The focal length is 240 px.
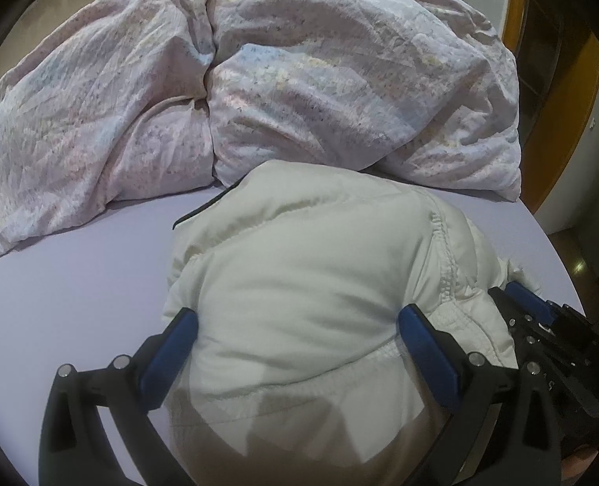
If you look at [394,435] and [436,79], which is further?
[436,79]

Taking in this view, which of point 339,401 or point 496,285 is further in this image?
point 496,285

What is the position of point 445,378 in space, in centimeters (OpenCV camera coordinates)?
(5.2, 4.8, 6.4)

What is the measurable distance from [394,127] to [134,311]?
0.34m

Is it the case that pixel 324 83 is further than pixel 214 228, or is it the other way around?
pixel 324 83

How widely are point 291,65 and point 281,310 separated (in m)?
0.26

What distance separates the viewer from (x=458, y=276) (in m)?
0.12

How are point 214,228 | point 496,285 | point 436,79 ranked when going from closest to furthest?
point 214,228 → point 496,285 → point 436,79

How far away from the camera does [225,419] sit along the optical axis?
0.08 m

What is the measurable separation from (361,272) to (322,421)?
2.72 inches

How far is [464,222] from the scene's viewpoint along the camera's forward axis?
13.4 cm

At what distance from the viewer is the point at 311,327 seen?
9.4 centimetres

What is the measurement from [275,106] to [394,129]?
14.8 cm

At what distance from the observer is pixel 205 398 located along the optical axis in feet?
0.29

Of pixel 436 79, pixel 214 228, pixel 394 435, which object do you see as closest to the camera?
pixel 394 435

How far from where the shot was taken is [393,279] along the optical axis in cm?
10.8

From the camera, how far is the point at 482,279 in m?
0.13

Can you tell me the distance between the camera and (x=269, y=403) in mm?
85

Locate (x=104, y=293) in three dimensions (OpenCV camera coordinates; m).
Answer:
(-0.172, 0.044, 0.157)

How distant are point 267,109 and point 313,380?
0.25 m

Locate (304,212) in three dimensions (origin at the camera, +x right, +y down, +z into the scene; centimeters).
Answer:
(0.3, -1.5, 11.5)

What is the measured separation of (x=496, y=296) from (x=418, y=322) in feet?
0.37

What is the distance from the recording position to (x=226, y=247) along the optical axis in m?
0.11
